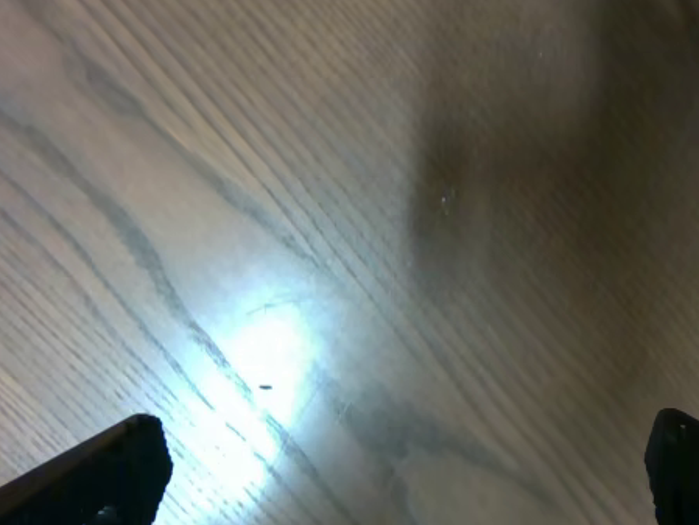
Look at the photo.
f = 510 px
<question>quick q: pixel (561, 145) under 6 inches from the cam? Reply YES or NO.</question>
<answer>NO</answer>
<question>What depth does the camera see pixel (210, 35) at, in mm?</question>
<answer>224 millimeters</answer>
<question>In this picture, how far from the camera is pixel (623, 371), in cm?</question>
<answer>22.1 centimeters</answer>
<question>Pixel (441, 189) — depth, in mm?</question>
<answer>220 millimeters</answer>
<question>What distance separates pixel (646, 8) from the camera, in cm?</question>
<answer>20.0 centimeters</answer>
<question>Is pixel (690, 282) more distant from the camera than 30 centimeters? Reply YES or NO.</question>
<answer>NO</answer>
